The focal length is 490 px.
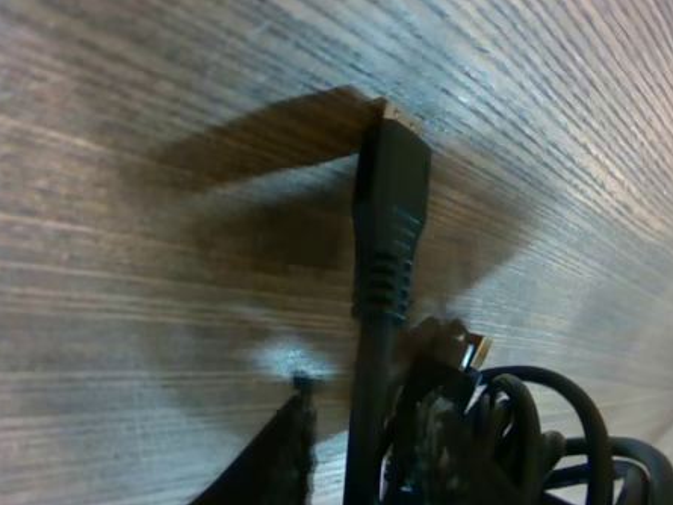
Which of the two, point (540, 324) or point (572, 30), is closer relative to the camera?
point (572, 30)

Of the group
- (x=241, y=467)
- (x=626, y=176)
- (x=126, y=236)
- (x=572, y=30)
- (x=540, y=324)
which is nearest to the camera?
(x=241, y=467)

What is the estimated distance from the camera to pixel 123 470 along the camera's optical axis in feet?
0.418

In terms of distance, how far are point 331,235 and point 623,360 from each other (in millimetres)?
293

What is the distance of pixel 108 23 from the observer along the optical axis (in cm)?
7.0

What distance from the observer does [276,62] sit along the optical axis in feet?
0.277

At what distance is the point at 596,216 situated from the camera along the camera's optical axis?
17.7 centimetres

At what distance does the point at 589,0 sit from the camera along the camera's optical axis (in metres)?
0.111

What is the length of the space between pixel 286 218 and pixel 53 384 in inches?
2.23

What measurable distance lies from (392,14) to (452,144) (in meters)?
0.037

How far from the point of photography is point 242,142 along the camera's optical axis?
0.296ft

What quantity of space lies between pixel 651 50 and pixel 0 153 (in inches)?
6.22

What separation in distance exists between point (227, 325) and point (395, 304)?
0.043 m

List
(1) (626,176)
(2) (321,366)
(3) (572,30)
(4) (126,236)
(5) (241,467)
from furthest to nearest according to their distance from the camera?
(1) (626,176) > (2) (321,366) > (3) (572,30) > (4) (126,236) > (5) (241,467)

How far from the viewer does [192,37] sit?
0.076 meters

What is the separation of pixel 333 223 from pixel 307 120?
2.7 centimetres

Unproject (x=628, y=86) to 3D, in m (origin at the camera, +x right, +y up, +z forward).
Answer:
(0.087, 0.049, 0.139)

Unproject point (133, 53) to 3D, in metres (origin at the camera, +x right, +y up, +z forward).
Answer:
(-0.029, 0.029, 0.073)

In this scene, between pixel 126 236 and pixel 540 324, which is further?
pixel 540 324

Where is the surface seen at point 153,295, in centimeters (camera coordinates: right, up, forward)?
(-3.6, -0.9, 10.1)

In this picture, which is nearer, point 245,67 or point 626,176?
point 245,67

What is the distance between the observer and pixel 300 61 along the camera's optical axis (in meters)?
0.086

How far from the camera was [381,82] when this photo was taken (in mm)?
97
